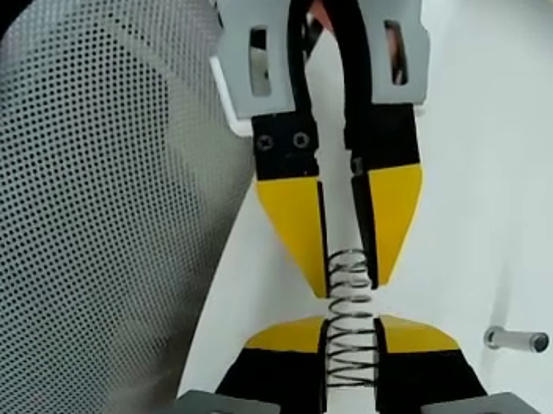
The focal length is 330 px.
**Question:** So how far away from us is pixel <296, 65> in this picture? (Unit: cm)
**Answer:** ~11.0 cm

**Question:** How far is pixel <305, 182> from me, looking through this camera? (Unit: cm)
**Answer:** ~11.2 cm

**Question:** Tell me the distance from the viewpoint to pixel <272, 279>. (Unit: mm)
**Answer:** ~216 mm

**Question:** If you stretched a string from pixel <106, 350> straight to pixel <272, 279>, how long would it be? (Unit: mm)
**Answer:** ~128 mm

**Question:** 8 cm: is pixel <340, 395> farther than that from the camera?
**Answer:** yes

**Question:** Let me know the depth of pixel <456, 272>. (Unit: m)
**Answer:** ~0.196 m

